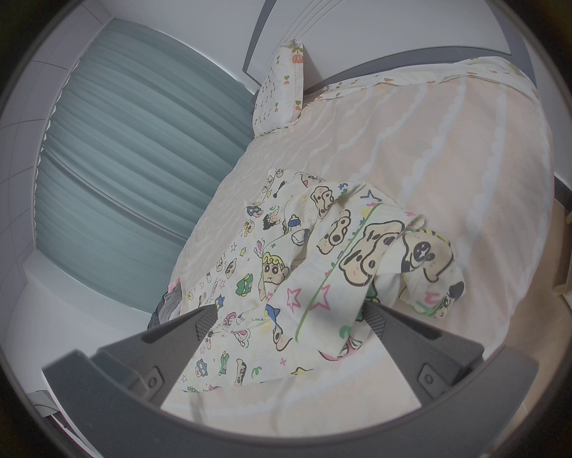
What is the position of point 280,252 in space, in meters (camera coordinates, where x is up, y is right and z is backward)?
(-0.030, -0.007, -0.198)

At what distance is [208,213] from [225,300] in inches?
33.84

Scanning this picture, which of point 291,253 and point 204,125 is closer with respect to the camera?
point 291,253

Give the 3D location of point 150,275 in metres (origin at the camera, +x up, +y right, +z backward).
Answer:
(-0.591, -1.737, -1.539)

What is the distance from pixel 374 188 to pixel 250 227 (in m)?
0.276

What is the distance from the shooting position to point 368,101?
0.840ft

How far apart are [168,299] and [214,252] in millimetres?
429

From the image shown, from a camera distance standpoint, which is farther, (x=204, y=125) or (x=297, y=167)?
(x=204, y=125)

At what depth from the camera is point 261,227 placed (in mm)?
312

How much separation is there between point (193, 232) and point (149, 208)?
66.9 centimetres

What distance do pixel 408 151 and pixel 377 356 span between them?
0.227m

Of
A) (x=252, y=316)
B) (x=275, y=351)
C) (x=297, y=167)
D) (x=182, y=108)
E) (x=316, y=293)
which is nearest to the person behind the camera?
(x=316, y=293)

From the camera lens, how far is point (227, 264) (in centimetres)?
37.8

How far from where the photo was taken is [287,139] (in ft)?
1.624

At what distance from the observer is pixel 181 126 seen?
1099mm

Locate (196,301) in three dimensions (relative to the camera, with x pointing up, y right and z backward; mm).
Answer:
(-237, -294, -434)

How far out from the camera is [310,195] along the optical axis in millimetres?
213

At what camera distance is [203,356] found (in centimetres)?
25.3

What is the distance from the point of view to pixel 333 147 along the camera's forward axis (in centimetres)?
27.4

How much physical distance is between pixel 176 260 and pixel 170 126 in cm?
148.2

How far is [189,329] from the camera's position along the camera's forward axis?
0.193 feet

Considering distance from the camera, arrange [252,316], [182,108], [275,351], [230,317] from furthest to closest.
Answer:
[182,108] > [230,317] > [252,316] > [275,351]

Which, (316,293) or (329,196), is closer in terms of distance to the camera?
(316,293)
